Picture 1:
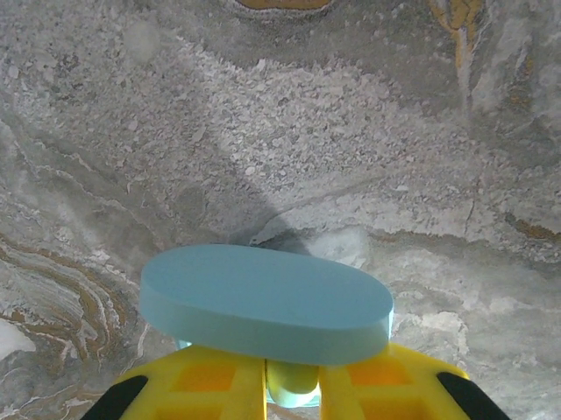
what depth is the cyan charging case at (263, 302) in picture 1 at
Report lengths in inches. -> about 2.7 inches
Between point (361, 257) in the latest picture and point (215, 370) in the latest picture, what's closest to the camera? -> point (215, 370) in the latest picture
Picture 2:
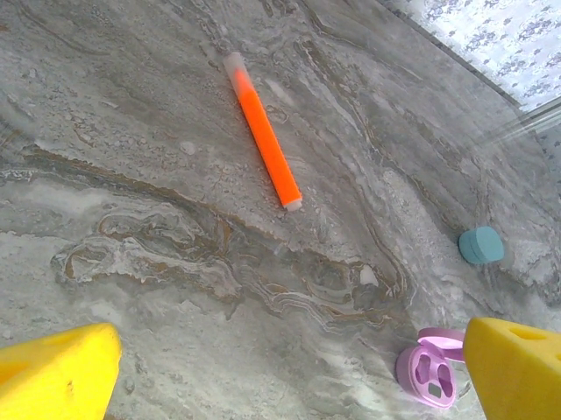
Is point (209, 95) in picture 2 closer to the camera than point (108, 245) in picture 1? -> no
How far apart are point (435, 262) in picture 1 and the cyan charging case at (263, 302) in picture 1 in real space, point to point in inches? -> about 2.7 inches
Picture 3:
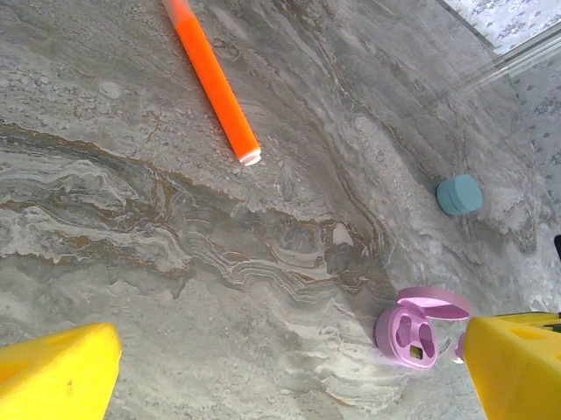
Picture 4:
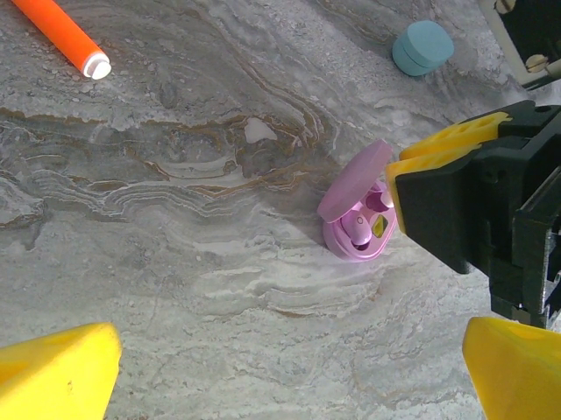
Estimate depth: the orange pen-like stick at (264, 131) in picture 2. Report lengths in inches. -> about 10.4 inches
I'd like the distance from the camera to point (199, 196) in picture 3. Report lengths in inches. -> about 7.8 inches
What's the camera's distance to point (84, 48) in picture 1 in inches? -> about 4.4 inches
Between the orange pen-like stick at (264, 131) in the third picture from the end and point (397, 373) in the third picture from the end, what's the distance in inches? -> about 8.6 inches
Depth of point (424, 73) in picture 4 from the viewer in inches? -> about 12.0 inches
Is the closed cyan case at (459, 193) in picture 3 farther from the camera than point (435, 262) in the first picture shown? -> yes
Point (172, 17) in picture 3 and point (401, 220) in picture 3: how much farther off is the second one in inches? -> about 4.0 inches
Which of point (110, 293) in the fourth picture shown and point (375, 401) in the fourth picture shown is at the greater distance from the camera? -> point (375, 401) in the fourth picture shown
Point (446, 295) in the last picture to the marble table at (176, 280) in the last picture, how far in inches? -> about 7.3 inches
